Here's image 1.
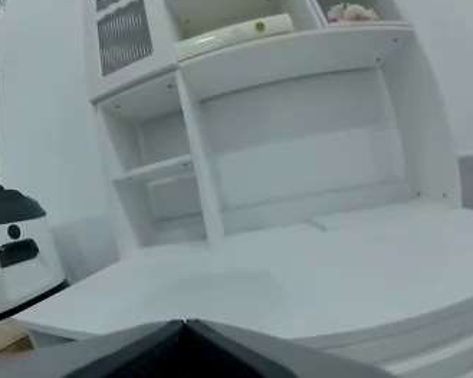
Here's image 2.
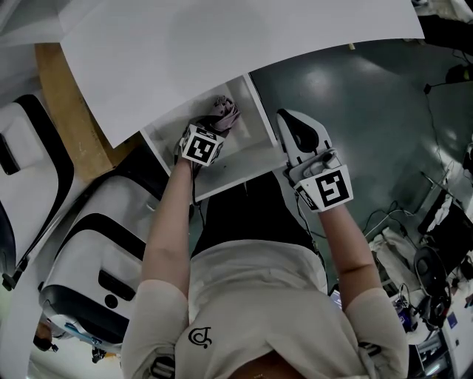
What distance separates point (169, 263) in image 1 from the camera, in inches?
18.8 in
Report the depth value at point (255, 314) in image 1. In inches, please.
9.1 in
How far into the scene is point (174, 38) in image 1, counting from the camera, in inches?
22.6 in
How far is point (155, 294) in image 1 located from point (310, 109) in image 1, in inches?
29.3 in
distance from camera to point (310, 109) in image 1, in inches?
30.0 in
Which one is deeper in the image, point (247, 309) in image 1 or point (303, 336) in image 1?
point (247, 309) in image 1
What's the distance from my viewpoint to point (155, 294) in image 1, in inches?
12.2 in
